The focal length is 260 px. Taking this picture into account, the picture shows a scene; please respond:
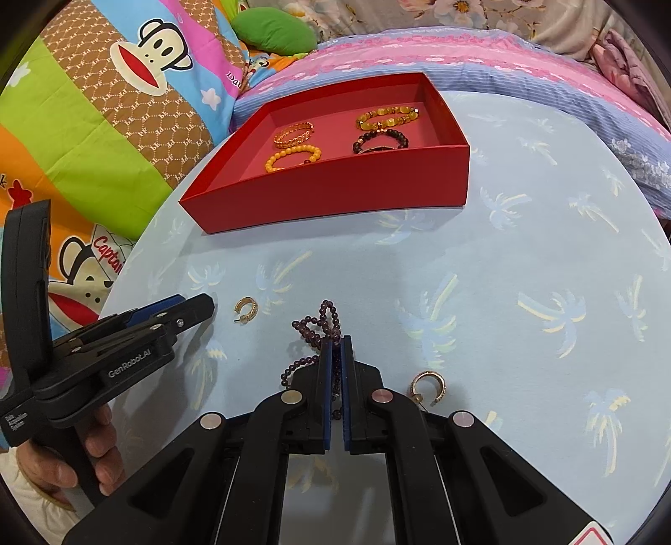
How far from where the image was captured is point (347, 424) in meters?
0.071

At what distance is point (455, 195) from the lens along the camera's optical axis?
6.29 inches

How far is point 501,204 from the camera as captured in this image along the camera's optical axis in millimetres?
160

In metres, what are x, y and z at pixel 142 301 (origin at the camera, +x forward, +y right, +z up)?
(0.222, -0.209, -0.020)

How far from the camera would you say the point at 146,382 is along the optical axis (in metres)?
0.166

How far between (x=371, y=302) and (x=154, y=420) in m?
0.189

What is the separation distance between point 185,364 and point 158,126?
41.6 centimetres

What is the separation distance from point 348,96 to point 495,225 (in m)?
0.285

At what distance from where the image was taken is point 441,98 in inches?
6.98

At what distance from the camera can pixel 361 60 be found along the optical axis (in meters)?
0.424

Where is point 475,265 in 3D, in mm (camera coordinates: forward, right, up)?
(143, 85, 10)

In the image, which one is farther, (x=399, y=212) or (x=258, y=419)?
(x=399, y=212)

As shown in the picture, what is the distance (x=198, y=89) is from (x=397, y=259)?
53.3 cm

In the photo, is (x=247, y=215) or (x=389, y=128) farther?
(x=389, y=128)

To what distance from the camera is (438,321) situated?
133mm

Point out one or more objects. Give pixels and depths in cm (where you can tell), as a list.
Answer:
- round table [524,252]: 13.6 cm
- dark purple bead bracelet [317,325]

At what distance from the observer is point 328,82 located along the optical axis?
0.382m

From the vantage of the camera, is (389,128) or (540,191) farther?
(389,128)
